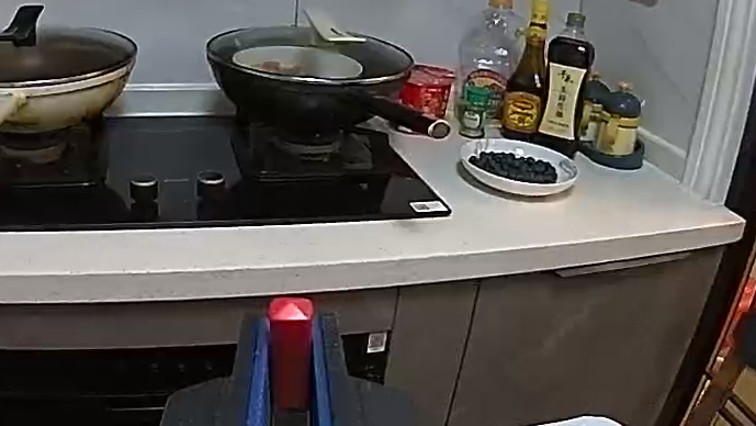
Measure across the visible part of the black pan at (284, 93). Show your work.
True size: about 13.9 cm
Edge pixels: (327, 133), (329, 43)
Size in the image = sqrt((329 - 327)^2 + (133 - 43)^2) = 90 px
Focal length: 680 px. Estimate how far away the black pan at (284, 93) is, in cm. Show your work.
Distance from the camera = focal length * true size / size in the image = 680 * 13.9 / 90 = 105.0 cm
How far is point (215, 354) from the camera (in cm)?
84.3
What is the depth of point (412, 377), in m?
0.93
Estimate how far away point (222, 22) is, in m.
1.28
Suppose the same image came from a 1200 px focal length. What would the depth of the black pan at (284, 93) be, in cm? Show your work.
Distance from the camera = focal length * true size / size in the image = 1200 * 13.9 / 90 = 185.3 cm
